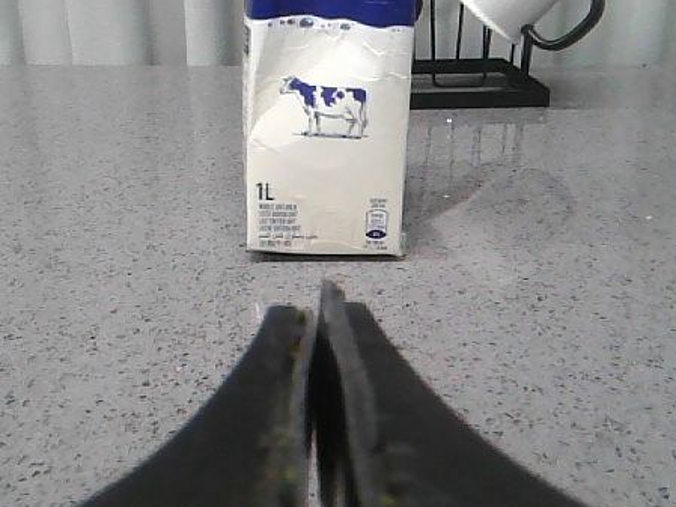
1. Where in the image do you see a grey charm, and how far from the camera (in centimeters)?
I can't see the grey charm here.
2. Locate the milk with one point.
<330, 65>
